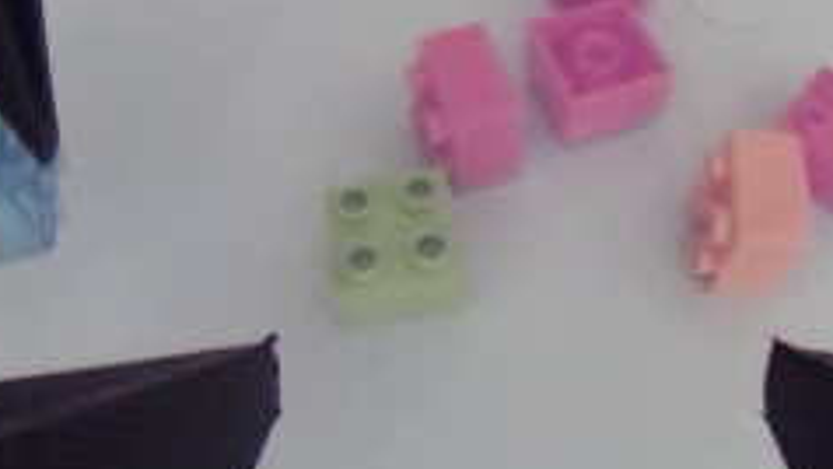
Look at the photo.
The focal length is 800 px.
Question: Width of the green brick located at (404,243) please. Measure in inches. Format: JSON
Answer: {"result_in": 1.1}

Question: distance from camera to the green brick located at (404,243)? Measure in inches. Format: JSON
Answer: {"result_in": 7.3}

